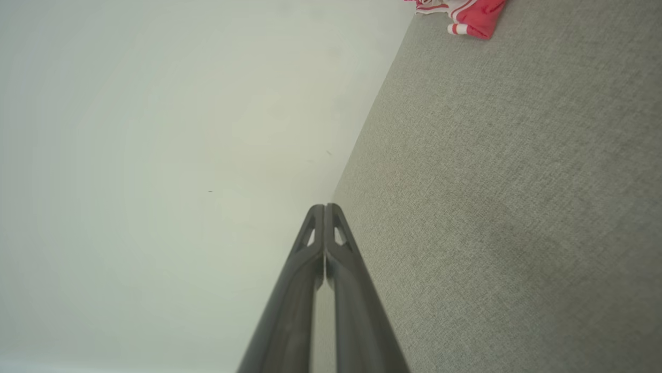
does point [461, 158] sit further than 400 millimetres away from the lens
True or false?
False
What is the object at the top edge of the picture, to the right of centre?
It is a piece of red fabric with white trim, apparently a garment.
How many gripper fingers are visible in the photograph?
Two fingers.
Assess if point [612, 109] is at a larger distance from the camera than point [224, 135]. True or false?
False
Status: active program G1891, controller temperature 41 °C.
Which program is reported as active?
G1891
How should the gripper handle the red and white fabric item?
It should pinch a raised fold of the fabric gently and lift it slowly to avoid snagging or stretching it.
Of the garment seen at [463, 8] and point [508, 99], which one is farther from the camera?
The garment seen at [463, 8]
